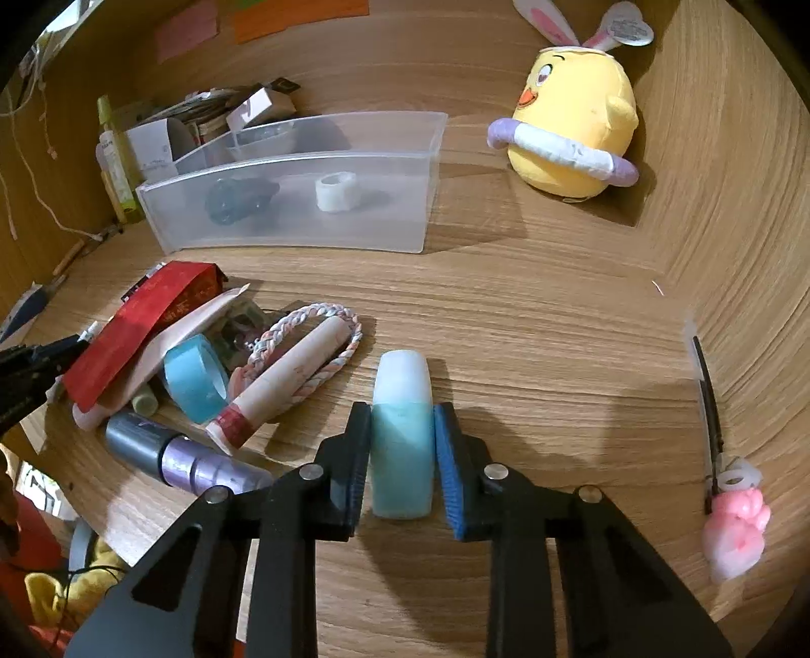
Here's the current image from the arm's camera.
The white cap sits 12.1 centimetres from the camera.
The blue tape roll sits 10.8 centimetres from the camera.
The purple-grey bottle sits 9.1 centimetres from the camera.
